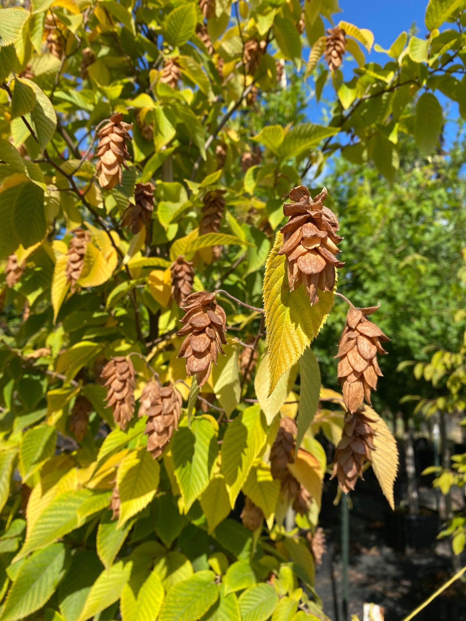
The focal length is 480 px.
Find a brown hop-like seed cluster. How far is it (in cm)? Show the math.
Pixel: (311, 243)
Opposite edges: (303, 186), (315, 302)
Size in the image = √((315 - 303)² + (302 - 186)²) = 117 px
Real size ≈ 5.0 cm
Depth = focal length × real size / size in the image = 480 × 5.0 / 117 = 20.5 cm
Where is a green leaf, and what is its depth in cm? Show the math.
Pixel: (242, 448)
Opposite edges: (231, 505), (254, 403)
Size in the image = √((254 - 231)² + (505 - 403)²) = 105 px
Real size ≈ 7.3 cm
Depth = focal length × real size / size in the image = 480 × 7.3 / 105 = 33.4 cm
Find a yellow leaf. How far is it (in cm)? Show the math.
Pixel: (288, 316)
Opposite edges: (271, 393), (279, 233)
Size in the image = √((279 - 271)² + (393 - 233)²) = 160 px
Real size ≈ 7.4 cm
Depth = focal length × real size / size in the image = 480 × 7.4 / 160 = 22.2 cm
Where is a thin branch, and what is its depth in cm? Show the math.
Pixel: (238, 300)
Opposite edges: (215, 289), (262, 312)
Size in the image = √((262 - 215)² + (312 - 289)²) = 52 px
Real size ≈ 3.0 cm
Depth = focal length × real size / size in the image = 480 × 3.0 / 52 = 27.7 cm
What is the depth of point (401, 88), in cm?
45.9
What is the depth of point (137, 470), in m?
0.362
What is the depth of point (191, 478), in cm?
34.0
